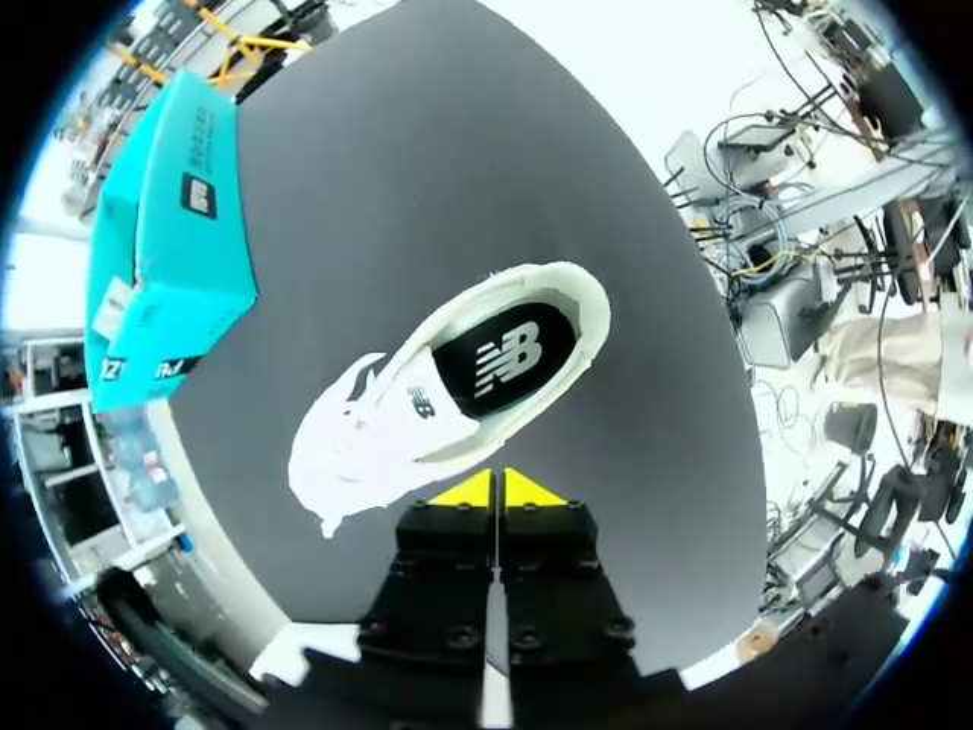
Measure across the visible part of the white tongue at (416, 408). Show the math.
Actual size ≈ 4.7 cm
Edges: (395, 377), (442, 448)
Size in pixels = √((442 − 395)² + (448 − 377)²) = 85 px
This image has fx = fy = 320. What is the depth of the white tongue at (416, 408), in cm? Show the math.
Distance from the camera = focal length × actual size ÷ size in pixels = 320 × 4.7 ÷ 85 = 17.7 cm
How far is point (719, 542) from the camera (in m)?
0.255
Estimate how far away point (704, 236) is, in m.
0.814
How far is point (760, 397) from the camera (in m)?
0.961
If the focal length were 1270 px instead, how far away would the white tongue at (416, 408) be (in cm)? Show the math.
Distance from the camera = focal length × actual size ÷ size in pixels = 1270 × 4.7 ÷ 85 = 70.2 cm
